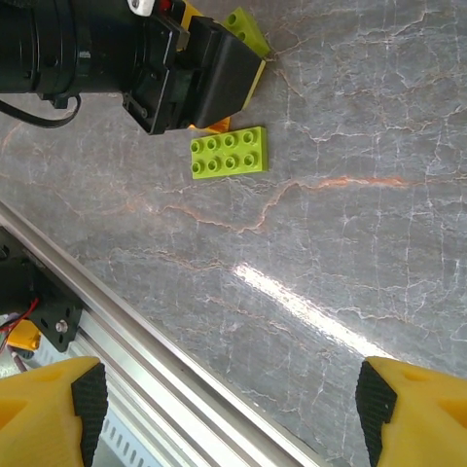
how far forward along the approach axis is the flat green lego relative to the finger tips
A: 44cm
B: 21cm
=> B
